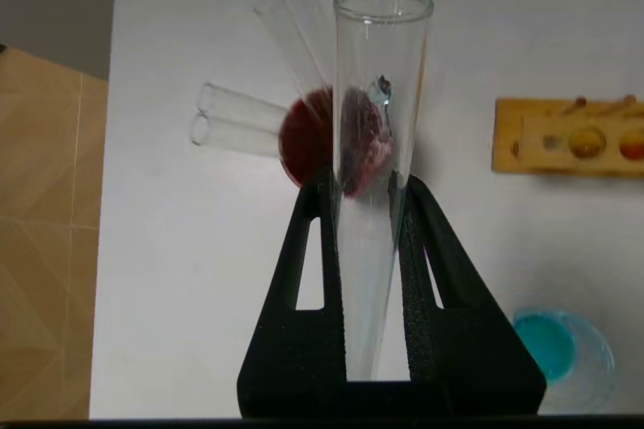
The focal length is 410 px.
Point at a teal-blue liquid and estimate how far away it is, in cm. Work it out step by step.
Location: (547, 339)
Edges: (531, 313), (568, 372)
Span in pixels = sqrt((568 - 531)^2 + (372 - 313)^2) = 70 px
True span: about 5.7 cm
Depth = focal length * true span / span in pixels = 410 * 5.7 / 70 = 33.4 cm
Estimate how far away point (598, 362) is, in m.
0.34
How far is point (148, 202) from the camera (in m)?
0.43
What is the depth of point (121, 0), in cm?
44.2
